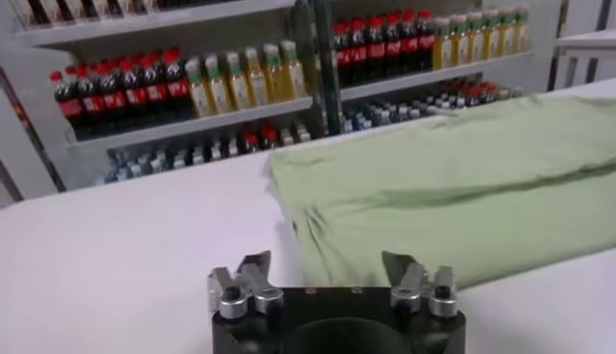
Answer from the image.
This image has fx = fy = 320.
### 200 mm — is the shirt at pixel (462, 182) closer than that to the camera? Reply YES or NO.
NO

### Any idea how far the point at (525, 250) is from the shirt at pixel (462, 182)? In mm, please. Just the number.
113

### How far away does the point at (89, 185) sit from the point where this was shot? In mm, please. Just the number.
1204

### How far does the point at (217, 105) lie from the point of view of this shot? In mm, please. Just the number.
1162

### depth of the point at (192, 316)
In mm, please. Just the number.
244

